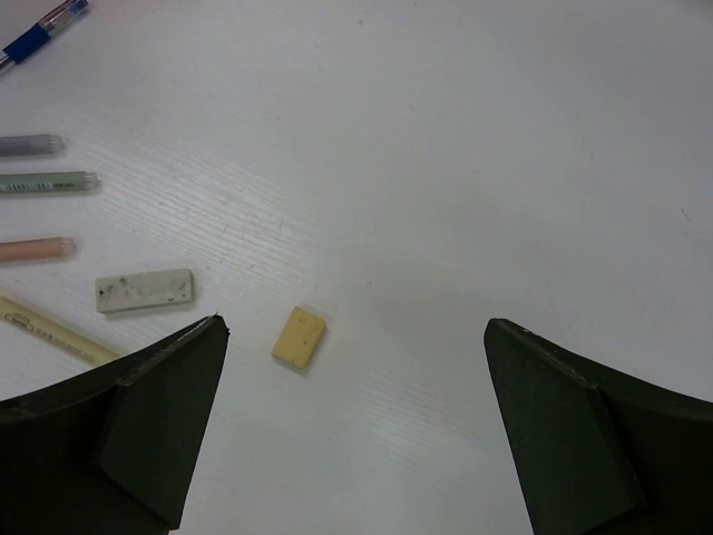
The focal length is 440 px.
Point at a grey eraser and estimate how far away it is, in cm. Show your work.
Location: (154, 289)
Opposite edges: (95, 296), (193, 283)
Span in the image = sqrt((193 - 95)**2 + (296 - 283)**2) = 99 px
Actual span ~ 5.5 cm
Depth = focal length * actual span / span in the image = 440 * 5.5 / 99 = 24.4 cm
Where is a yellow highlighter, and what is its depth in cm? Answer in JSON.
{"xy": [50, 331], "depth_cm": 24.7}
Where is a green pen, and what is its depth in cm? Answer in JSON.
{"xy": [75, 181], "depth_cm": 27.1}
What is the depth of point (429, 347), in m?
0.287
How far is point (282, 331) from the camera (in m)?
0.265
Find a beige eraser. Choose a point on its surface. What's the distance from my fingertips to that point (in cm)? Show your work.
Where the fingertips would meet: at (352, 327), depth ~ 14.9 cm
Beige eraser: at (298, 340), depth ~ 26.4 cm
Ahead = object depth - fingertip depth = 26.4 - 14.9 = 11.5 cm
Right of the fingertips ~ -3.3 cm
Down from the fingertips ~ 2.4 cm
Total distance = sqrt(ahead**2 + right**2 + down**2) = sqrt(11.5**2 + (-3.3)**2 + 2.4**2) = 12.2 cm
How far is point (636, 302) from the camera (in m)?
0.319
